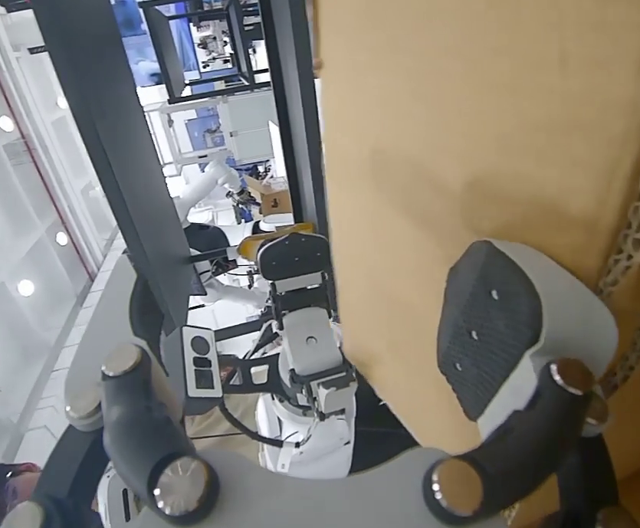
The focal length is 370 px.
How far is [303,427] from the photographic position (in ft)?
1.281

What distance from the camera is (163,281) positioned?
0.706m

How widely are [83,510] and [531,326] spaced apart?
0.303 ft

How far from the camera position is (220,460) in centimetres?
7.0

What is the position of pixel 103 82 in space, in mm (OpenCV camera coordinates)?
(-348, -281, 563)

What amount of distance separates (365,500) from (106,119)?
65.4cm

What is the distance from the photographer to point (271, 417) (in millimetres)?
417

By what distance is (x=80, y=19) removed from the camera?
1.669 ft

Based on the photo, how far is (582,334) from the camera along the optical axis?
7.0cm

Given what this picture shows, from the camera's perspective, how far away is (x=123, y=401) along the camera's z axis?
0.251 ft

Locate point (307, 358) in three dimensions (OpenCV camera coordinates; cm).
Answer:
(-1.1, 7.7, 30.1)

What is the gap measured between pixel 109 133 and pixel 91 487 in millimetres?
616

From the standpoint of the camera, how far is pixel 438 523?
6.1 centimetres

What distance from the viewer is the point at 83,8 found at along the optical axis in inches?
20.62

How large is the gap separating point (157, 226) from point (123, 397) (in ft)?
2.308

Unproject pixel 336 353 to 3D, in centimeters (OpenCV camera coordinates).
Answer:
(1.1, 7.3, 30.0)

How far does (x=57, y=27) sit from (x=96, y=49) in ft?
0.359
